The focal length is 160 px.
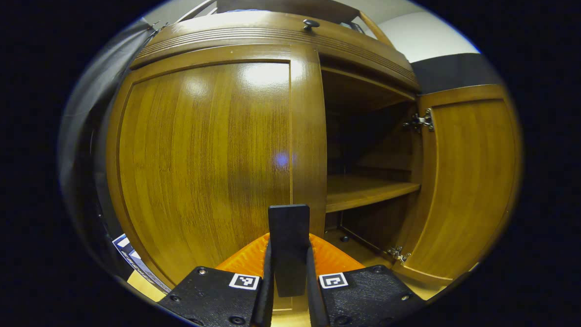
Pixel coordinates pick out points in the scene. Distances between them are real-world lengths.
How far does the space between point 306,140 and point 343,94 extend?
0.216m

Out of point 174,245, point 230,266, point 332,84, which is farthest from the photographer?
point 332,84

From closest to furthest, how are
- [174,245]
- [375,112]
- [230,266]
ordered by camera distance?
[230,266]
[174,245]
[375,112]

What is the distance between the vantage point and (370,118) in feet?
1.329

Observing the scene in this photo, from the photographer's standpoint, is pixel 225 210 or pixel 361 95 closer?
pixel 225 210

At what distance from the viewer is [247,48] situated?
120 millimetres

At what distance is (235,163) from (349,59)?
0.713 feet

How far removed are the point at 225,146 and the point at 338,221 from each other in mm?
627

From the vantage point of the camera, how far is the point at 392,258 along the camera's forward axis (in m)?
0.299

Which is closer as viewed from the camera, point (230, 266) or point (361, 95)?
point (230, 266)

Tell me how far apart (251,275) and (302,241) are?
0.052m

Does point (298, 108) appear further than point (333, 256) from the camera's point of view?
Yes

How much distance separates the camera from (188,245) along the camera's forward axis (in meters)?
0.124

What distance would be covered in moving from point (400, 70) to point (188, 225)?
42.8 centimetres

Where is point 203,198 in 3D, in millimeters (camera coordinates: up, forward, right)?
(-37, 127, -81)

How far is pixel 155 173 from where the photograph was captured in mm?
113

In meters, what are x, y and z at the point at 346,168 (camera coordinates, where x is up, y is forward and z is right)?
(-0.023, 0.553, 0.207)

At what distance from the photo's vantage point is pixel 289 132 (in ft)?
0.468

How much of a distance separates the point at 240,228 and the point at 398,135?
38.8 centimetres

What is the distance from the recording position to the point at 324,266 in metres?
0.077

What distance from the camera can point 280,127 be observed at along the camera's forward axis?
141 millimetres

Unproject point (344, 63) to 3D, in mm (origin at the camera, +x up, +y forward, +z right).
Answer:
(165, 175, 80)

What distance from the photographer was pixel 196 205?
0.125 m
